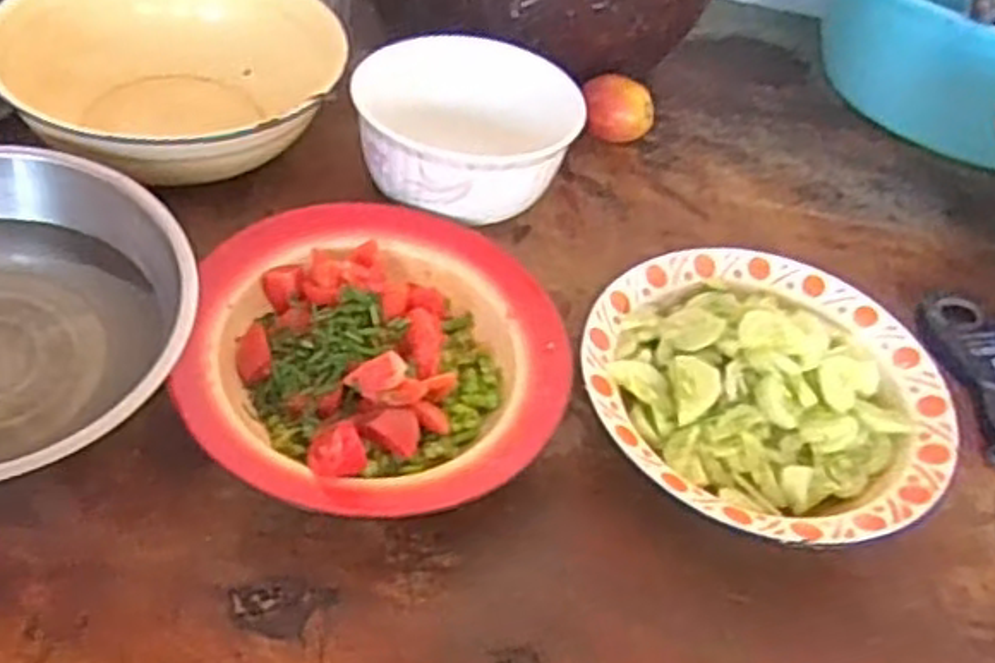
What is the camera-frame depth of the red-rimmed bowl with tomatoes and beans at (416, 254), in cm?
60.7
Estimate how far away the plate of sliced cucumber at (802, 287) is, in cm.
60.4
